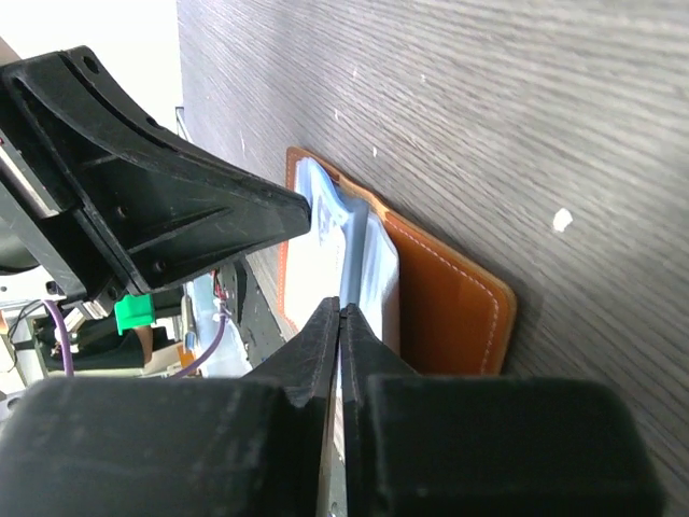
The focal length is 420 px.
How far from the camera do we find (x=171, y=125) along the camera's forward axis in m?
0.674

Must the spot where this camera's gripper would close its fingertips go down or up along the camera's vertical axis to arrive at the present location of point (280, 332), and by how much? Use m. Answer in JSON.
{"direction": "down", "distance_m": 0.037}

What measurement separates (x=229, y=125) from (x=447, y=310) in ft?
0.965

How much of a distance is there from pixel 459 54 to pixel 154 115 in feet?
2.158

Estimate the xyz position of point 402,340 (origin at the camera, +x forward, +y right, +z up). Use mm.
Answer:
(151, 20, -30)

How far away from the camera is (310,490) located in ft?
0.220

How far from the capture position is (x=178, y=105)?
658mm

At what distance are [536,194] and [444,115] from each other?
0.039 metres

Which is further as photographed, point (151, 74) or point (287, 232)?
point (151, 74)

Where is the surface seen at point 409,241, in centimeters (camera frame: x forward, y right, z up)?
(13.7, 2.1, 0.5)

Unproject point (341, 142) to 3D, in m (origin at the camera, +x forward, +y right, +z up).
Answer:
(0.178, -0.002, 0.049)

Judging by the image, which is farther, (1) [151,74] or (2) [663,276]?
(1) [151,74]

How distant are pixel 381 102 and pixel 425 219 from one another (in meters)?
0.046

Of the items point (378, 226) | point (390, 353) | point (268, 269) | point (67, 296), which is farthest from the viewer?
point (268, 269)

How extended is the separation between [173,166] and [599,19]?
0.487ft

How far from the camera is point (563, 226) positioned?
0.299ft

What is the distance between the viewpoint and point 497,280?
109mm

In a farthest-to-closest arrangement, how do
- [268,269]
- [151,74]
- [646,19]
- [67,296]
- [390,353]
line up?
[151,74]
[268,269]
[67,296]
[390,353]
[646,19]

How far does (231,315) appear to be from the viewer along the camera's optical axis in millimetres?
443

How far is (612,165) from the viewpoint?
8.0 centimetres

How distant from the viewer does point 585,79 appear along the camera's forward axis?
8.2 cm

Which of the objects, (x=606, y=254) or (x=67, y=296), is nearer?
(x=606, y=254)

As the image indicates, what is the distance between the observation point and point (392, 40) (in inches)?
5.36

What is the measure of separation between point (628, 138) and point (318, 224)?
0.429ft

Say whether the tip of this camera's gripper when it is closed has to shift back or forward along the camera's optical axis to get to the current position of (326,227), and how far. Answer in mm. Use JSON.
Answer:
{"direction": "forward", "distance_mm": 29}

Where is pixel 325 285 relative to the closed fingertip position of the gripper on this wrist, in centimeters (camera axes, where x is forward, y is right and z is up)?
(4.1, -0.6, 0.5)

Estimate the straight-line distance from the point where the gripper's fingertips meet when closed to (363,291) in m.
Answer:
0.016
